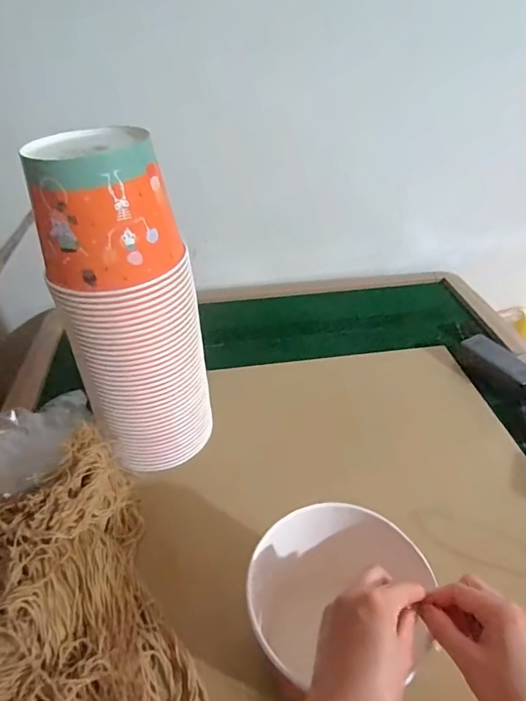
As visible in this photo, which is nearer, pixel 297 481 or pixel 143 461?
pixel 143 461

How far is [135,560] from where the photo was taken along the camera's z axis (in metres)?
0.558

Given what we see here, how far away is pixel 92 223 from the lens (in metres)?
0.467

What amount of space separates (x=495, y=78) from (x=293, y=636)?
1266mm

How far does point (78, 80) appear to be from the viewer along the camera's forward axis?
1147mm

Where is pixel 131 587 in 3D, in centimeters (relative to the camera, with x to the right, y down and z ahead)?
(-14.4, 26.1, 52.3)

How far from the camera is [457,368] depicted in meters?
0.830

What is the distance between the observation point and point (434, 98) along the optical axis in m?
1.211

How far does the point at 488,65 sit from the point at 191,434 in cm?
112.4

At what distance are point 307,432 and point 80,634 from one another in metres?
0.530

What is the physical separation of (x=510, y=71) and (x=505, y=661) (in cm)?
125.2

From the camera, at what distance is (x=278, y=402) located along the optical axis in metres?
0.916

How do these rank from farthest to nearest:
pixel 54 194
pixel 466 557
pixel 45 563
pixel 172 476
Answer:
pixel 172 476 > pixel 466 557 > pixel 45 563 > pixel 54 194

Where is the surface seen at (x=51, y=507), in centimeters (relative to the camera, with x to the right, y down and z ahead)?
(-24.1, 17.9, 54.2)

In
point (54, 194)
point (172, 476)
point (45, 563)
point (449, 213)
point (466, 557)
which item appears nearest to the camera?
point (54, 194)

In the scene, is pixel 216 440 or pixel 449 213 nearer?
pixel 216 440

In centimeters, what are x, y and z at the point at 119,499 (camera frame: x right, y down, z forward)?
(-18.4, 19.1, 61.1)

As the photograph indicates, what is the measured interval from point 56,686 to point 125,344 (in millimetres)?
334

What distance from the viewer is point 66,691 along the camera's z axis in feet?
1.352

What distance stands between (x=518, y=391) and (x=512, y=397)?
1.3cm

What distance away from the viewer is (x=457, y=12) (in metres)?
1.107

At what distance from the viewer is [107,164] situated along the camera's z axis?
44.9 cm

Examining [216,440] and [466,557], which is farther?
[216,440]
